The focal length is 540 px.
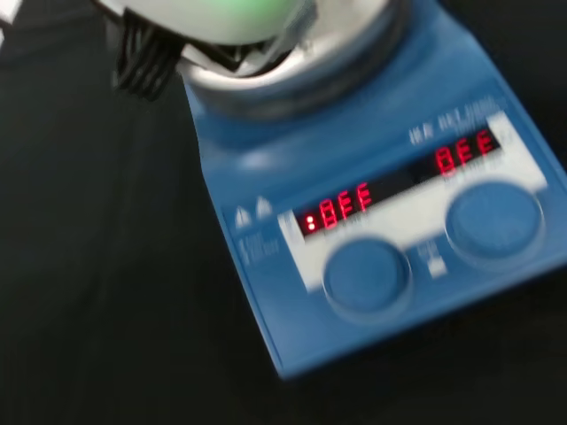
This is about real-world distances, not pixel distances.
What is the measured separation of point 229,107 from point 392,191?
0.384ft

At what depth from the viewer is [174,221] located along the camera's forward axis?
35.8 cm

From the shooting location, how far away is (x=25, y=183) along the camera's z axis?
433 mm

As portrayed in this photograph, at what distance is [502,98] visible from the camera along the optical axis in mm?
268

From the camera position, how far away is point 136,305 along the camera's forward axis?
0.334m

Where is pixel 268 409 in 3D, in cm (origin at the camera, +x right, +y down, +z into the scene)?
(-0.9, 9.9, 27.3)

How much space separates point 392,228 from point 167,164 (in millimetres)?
195

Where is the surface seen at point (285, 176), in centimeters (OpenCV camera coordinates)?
(0.0, -2.0, 29.1)

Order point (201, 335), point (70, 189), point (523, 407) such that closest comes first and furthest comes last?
point (523, 407), point (201, 335), point (70, 189)

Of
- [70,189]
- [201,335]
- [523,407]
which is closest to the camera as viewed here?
[523,407]

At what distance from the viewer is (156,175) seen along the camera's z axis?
1.269 ft

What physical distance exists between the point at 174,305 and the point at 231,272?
4.0cm

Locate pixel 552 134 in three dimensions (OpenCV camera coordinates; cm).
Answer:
(14.4, -4.3, 29.6)

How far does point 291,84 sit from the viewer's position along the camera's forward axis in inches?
11.65

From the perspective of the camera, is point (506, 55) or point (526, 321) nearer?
point (526, 321)

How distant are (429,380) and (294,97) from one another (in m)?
0.163

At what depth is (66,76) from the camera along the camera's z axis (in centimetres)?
49.4

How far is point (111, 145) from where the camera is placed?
421 millimetres

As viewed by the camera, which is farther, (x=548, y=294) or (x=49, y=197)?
(x=49, y=197)

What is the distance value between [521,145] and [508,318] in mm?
81

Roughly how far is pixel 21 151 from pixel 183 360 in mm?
262

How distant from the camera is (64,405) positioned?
0.315 m
